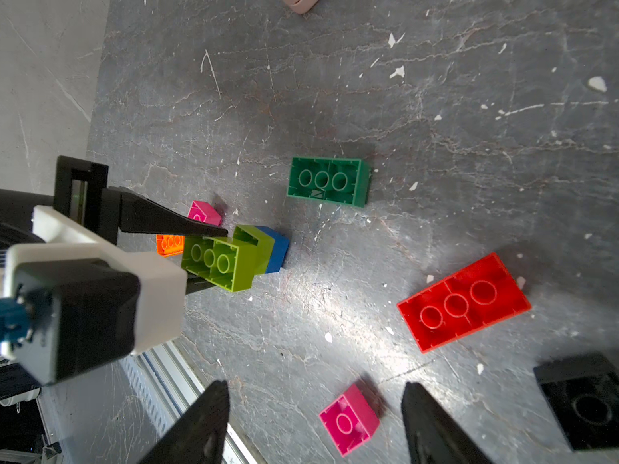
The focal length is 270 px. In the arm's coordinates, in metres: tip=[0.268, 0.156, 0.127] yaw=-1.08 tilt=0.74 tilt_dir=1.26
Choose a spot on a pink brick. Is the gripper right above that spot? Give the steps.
Pink brick: pixel (348, 419)
Where the gripper would land: (410, 320)
Gap right in the picture ≈ -0.044 m
Gap up in the picture ≈ -0.074 m
Picture right, in the arm's axes = (cos(yaw), sin(yaw)) = (cos(-1.08), sin(-1.08)) = (0.471, -0.882)
Picture up, in the arm's axes = (-sin(yaw), cos(yaw)) = (0.882, 0.471)
Move = gap right * picture right + gap up * picture up = -0.044 * (0.471, -0.882) + (-0.074) * (0.882, 0.471) = (-0.086, 0.004) m
New position = tip + move = (0.268, 0.156) + (-0.086, 0.004) = (0.182, 0.160) m
Length of the move = sqrt((-0.086)^2 + 0.004^2) = 0.086 m
Lined up (within 0.02 m)? 0.086 >= 0.02, so no
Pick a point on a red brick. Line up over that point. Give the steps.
Red brick: pixel (462, 302)
Where the gripper would land: (410, 320)
Gap right in the picture ≈ 0.036 m
Gap up in the picture ≈ 0.018 m
Picture right, in the arm's axes = (cos(yaw), sin(yaw)) = (cos(-1.08), sin(-1.08)) = (0.471, -0.882)
Picture up, in the arm's axes = (-sin(yaw), cos(yaw)) = (0.882, 0.471)
Move = gap right * picture right + gap up * picture up = 0.036 * (0.471, -0.882) + 0.018 * (0.882, 0.471) = (0.033, -0.023) m
New position = tip + move = (0.268, 0.156) + (0.033, -0.023) = (0.301, 0.133) m
Length of the move = sqrt(0.033^2 + (-0.023)^2) = 0.040 m
Lined up before moving (within 0.02 m)? 0.040 >= 0.02, so no
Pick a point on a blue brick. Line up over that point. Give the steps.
Blue brick: pixel (277, 252)
Where the gripper would land: (410, 320)
Gap right in the picture ≈ -0.115 m
Gap up in the picture ≈ 0.046 m
Picture right, in the arm's axes = (cos(yaw), sin(yaw)) = (cos(-1.08), sin(-1.08)) = (0.471, -0.882)
Picture up, in the arm's axes = (-sin(yaw), cos(yaw)) = (0.882, 0.471)
Move = gap right * picture right + gap up * picture up = -0.115 * (0.471, -0.882) + 0.046 * (0.882, 0.471) = (-0.014, 0.123) m
New position = tip + move = (0.268, 0.156) + (-0.014, 0.123) = (0.254, 0.279) m
Length of the move = sqrt((-0.014)^2 + 0.123^2) = 0.124 m
Lined up before moving (within 0.02 m)? 0.124 >= 0.02, so no
